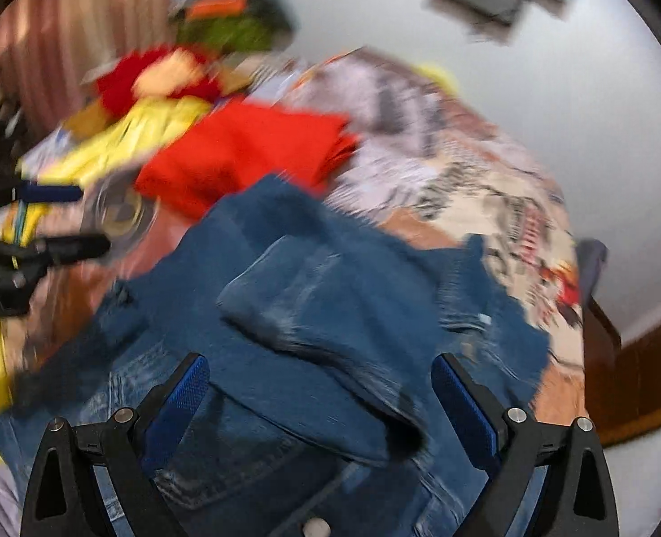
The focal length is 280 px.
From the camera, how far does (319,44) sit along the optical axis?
1186 mm

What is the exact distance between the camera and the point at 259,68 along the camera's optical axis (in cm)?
79.7

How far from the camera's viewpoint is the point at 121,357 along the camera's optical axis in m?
0.138

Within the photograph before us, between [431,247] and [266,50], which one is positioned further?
[266,50]

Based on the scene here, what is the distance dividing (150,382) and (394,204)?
33.9cm

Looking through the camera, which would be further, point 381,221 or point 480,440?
point 381,221

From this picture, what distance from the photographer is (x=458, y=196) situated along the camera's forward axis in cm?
36.9

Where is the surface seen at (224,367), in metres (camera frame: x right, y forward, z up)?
(-0.062, 0.146, -0.058)

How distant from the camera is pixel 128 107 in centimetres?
37.2

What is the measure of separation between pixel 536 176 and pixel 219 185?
688 millimetres

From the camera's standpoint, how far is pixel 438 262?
0.262 metres

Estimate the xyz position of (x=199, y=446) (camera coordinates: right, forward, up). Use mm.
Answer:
(-71, 114, -96)

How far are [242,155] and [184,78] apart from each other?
14.17 inches

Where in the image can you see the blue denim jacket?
(327,307)

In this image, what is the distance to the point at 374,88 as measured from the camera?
47.5 cm

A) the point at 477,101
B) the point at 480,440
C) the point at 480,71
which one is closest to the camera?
the point at 480,440

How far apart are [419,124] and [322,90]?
207 millimetres

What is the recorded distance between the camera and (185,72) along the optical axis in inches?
16.58
